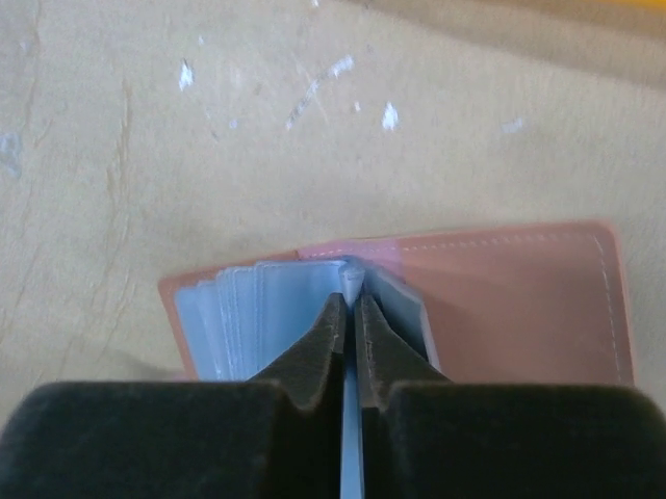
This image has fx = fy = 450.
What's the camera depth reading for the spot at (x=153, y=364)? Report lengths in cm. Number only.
19.2
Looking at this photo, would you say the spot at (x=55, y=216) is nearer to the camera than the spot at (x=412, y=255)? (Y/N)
N
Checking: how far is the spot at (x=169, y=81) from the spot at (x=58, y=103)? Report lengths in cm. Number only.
4.7
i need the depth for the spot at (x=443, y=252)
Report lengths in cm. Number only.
14.7
